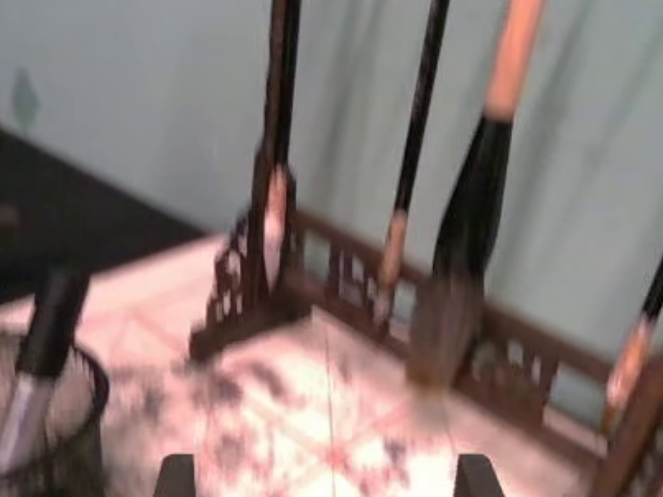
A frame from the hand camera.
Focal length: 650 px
Operator: Check the photo: how much farther is the spot at pixel (61,198) than the spot at pixel (499,66)?
(a) 23.3 cm
(b) 87.9 cm
(c) 56.5 cm
(d) 36.3 cm
Robot: d
Operator: How far off is the spot at pixel (430,481) from whoever took this picture?
(a) 52.8 cm
(b) 80.9 cm
(c) 34.5 cm
Robot: c
Operator: From where the camera stands, is the spot at pixel (84,255) or the spot at pixel (420,129) closer?
(a) the spot at pixel (420,129)
(b) the spot at pixel (84,255)
Robot: a
